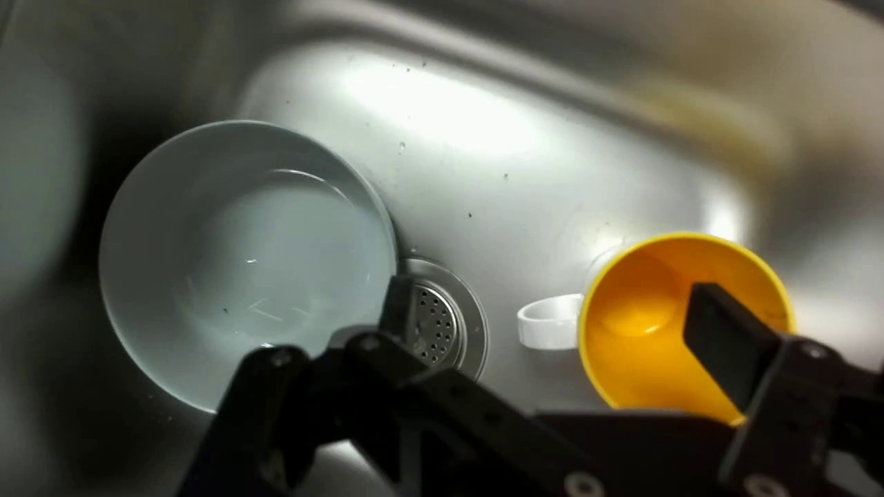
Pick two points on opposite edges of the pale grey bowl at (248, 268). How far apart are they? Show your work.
Physical size ≈ 17.4 cm
Edges: (110, 320), (362, 181)
Size in pixels = √((362 - 110)² + (320 - 181)²) = 288 px
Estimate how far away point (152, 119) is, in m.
0.33
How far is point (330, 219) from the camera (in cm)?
35.9
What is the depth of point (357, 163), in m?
0.36
